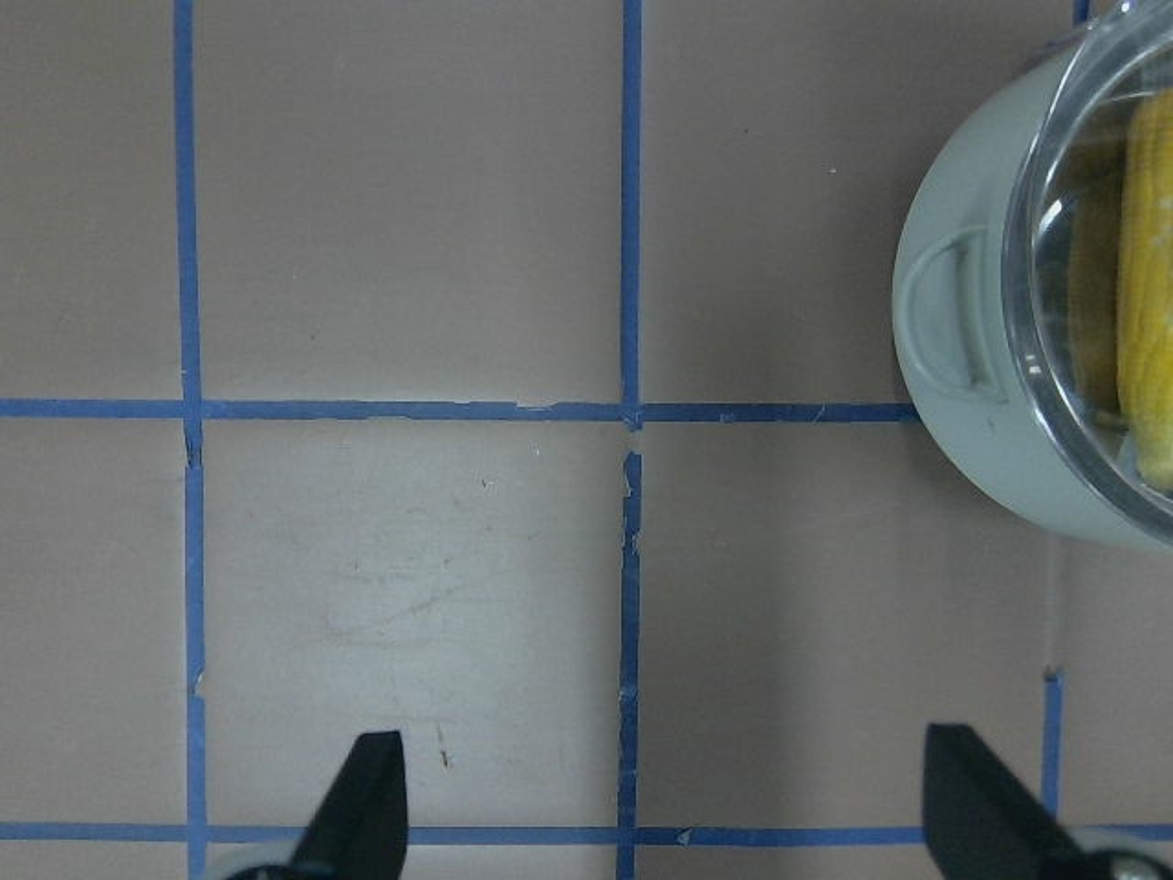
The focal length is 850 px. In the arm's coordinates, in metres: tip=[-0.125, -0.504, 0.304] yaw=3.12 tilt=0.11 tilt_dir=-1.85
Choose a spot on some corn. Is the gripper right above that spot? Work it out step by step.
Corn: pixel (1146, 215)
Spot straight below the gripper: (604, 545)
Gap right in the picture ≈ 0.245 m
Gap up in the picture ≈ 0.154 m
Picture right, in the arm's axes = (cos(yaw), sin(yaw)) = (cos(3.12), sin(3.12)) = (-1.000, 0.022)
Picture up, in the arm's axes = (-sin(yaw), cos(yaw)) = (-0.022, -1.000)
Move = gap right × picture right + gap up × picture up = 0.245 × (-1.000, 0.022) + 0.154 × (-0.022, -1.000) = (-0.248, -0.149) m
Target = tip + move = (-0.125, -0.504) + (-0.248, -0.149) = (-0.373, -0.653) m
Distance to move = √((-0.248)² + (-0.149)²) = 0.289 m
Lined up (within 0.02 m)? 0.289 ≥ 0.02, so no
